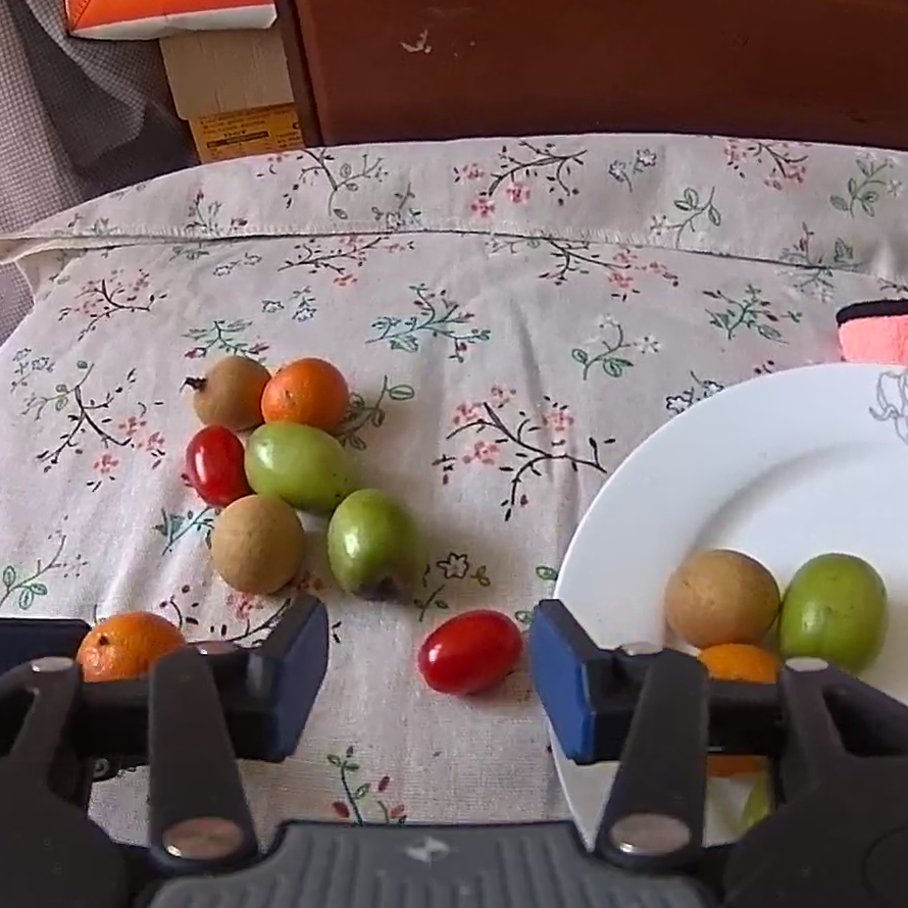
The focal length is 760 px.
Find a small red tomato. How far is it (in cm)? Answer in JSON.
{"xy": [472, 650], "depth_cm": 18.6}
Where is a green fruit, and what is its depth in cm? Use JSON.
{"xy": [835, 608], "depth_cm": 16.0}
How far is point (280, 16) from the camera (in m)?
0.35
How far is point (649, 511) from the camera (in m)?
0.21
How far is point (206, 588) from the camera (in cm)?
22.7
